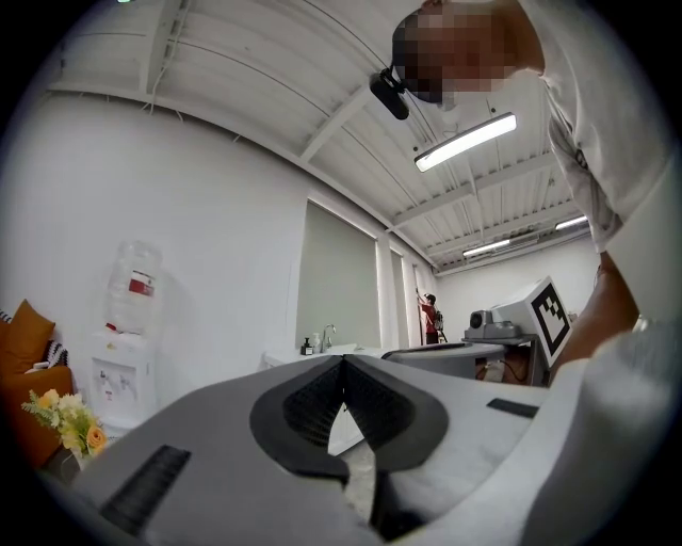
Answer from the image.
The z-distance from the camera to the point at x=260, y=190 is 1366 millimeters.
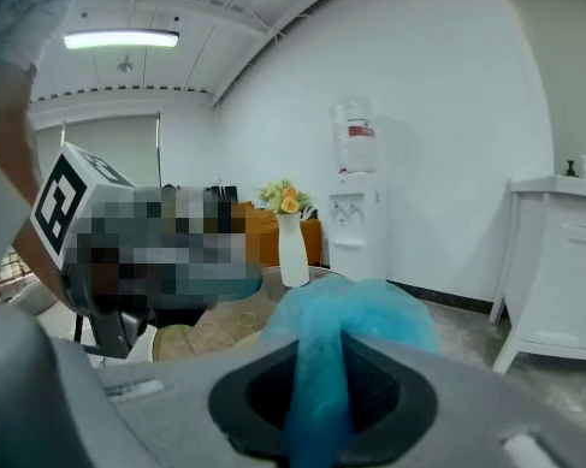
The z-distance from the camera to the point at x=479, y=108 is 551 millimeters.
